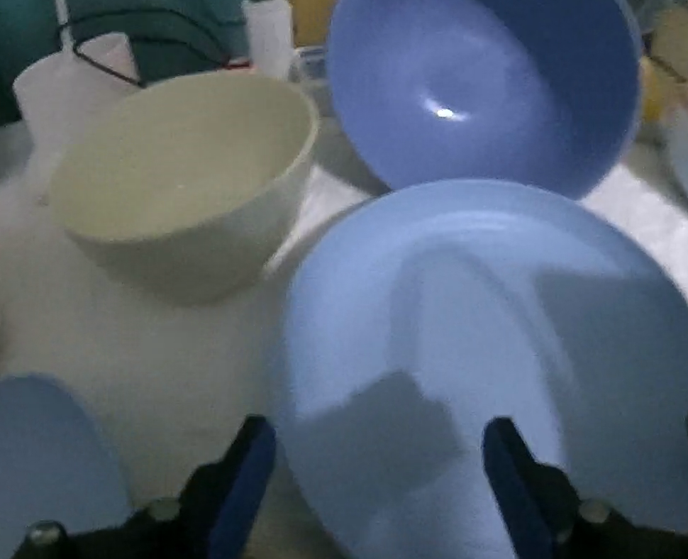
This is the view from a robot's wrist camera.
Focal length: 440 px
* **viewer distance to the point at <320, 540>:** 13.4 cm.
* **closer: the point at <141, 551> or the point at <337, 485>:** The point at <141, 551>.
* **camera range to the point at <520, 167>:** 23.5 cm.
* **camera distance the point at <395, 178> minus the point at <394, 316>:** 3.7 cm.
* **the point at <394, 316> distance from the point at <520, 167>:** 12.5 cm.
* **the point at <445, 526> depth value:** 13.3 cm.
